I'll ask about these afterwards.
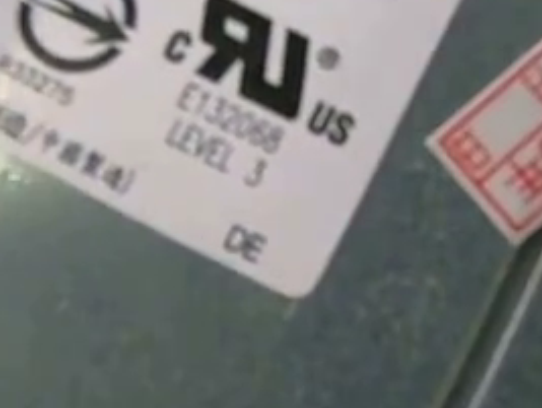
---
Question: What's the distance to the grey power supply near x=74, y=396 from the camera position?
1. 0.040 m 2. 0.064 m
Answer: 1

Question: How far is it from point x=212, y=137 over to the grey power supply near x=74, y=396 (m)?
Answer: 0.014 m

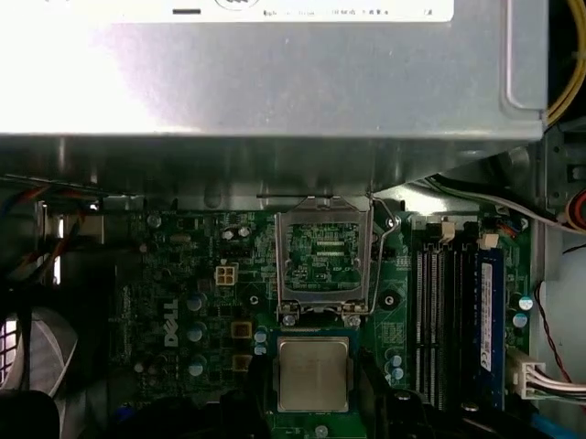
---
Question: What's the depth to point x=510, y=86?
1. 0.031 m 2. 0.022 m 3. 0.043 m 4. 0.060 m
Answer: 4

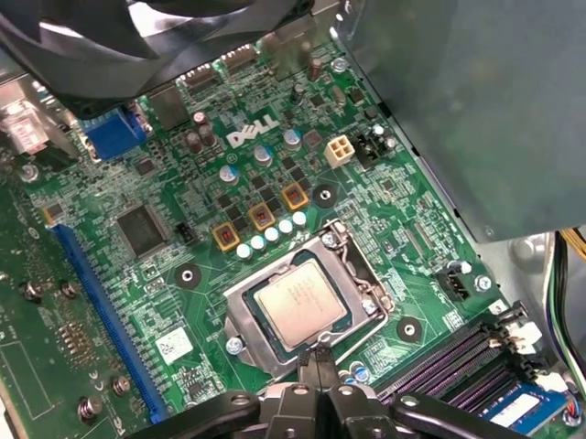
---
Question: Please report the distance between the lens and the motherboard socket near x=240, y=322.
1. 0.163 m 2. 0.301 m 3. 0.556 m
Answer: 1

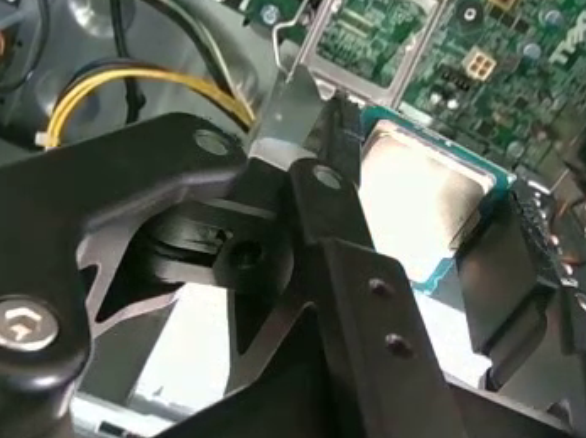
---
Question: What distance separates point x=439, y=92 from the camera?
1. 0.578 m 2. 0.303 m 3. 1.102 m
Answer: 2

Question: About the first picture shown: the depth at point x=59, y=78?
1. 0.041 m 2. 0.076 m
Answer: 1

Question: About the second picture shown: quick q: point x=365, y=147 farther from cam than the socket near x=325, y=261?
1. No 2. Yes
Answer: 1

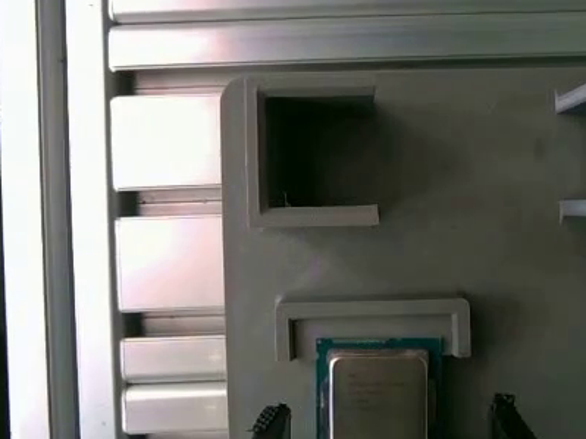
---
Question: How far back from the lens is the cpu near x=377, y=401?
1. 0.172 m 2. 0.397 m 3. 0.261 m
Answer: 1

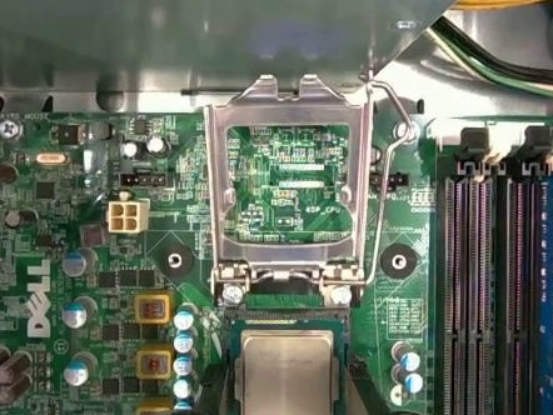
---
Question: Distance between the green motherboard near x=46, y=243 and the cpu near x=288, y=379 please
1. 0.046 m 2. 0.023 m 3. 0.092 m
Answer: 3

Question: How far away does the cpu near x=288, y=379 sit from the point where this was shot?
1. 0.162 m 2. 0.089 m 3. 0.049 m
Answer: 1

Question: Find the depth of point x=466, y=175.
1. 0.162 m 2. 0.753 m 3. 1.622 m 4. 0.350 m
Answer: 1

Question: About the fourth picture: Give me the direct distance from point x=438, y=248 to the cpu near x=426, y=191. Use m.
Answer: 0.016 m

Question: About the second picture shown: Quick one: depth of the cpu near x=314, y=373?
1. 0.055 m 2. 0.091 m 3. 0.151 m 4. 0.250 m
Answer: 3

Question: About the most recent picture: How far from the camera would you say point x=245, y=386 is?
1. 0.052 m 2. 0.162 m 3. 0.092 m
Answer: 2

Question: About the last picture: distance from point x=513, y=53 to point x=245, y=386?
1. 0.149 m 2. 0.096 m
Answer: 1

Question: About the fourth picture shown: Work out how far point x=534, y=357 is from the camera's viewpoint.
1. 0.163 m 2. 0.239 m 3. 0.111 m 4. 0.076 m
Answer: 3

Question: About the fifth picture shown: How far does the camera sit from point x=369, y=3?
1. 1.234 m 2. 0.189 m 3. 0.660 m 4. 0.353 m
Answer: 2

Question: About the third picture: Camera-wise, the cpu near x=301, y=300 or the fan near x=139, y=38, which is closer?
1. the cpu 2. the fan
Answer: 2

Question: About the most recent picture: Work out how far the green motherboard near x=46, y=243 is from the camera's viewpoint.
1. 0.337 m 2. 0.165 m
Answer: 2

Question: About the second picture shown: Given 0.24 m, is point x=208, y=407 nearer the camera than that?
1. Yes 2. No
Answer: 1

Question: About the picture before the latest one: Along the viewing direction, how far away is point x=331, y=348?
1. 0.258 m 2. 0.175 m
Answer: 2

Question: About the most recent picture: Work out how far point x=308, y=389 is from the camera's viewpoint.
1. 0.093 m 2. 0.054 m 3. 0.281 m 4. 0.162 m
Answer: 4

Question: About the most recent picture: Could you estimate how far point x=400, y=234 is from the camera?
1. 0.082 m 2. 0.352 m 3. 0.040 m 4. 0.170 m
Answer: 4

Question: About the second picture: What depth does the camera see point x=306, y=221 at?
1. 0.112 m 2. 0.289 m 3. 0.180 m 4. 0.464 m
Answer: 3

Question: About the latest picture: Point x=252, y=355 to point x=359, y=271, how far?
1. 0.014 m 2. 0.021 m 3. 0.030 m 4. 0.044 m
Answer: 4

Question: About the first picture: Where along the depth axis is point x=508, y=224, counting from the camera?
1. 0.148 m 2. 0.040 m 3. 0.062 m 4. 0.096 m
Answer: 2

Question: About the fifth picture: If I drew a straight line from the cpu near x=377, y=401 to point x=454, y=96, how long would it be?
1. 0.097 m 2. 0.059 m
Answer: 1

